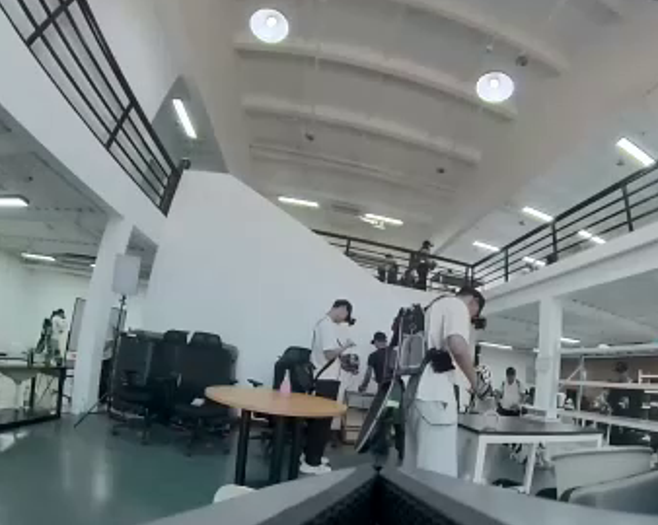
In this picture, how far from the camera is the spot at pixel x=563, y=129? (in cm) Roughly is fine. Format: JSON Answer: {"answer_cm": 419}
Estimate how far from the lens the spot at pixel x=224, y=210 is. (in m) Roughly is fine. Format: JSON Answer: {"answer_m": 4.30}
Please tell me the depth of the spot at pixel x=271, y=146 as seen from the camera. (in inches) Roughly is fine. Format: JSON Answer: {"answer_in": 281}
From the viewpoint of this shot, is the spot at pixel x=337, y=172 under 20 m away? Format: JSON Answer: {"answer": true}
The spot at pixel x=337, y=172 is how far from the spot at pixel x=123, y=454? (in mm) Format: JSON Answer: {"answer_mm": 7115}
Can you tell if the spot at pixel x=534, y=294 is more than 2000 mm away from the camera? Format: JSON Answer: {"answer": true}
